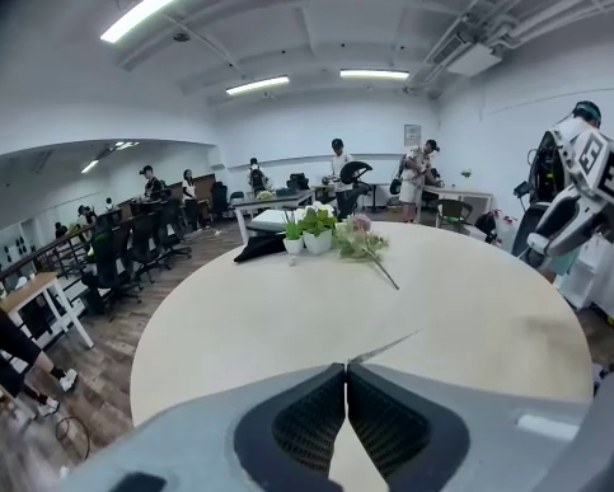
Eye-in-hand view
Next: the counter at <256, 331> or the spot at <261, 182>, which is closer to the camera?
The counter at <256, 331>.
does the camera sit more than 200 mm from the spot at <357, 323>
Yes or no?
Yes.
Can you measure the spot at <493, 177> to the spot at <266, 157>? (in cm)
497.0 cm.
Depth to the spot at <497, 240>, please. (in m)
1.819 m.
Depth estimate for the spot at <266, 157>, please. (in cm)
489.6 cm.
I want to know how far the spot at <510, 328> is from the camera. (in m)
0.182 m.
